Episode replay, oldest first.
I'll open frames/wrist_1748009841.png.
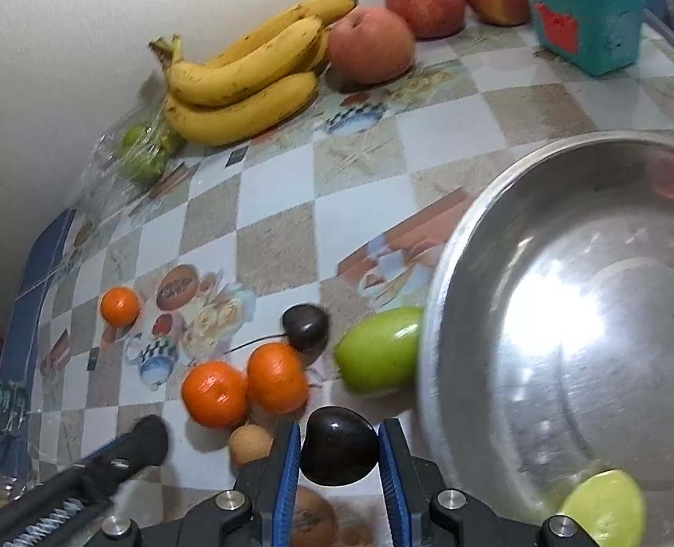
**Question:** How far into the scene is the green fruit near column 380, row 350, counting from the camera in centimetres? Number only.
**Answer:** 15.5

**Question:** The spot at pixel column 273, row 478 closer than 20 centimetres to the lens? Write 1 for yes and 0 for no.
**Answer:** 1

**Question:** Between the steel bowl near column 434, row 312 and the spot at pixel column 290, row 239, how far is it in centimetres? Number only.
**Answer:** 12.6

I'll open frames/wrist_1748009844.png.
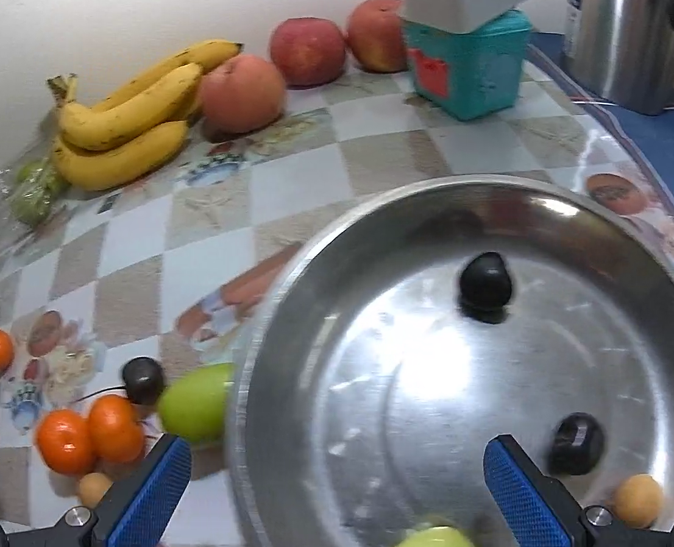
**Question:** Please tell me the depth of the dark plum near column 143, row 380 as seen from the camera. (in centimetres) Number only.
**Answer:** 17.4

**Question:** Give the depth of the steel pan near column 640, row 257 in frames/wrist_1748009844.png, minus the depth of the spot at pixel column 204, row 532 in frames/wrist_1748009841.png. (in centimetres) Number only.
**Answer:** 8.9

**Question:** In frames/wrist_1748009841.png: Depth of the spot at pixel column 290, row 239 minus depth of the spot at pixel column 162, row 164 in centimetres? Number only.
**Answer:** -13.1

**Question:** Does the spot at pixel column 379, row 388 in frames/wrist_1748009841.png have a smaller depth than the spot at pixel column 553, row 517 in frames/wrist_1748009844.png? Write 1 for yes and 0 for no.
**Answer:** 0

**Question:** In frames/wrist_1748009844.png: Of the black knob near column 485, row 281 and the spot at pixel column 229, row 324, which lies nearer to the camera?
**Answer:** black knob near column 485, row 281

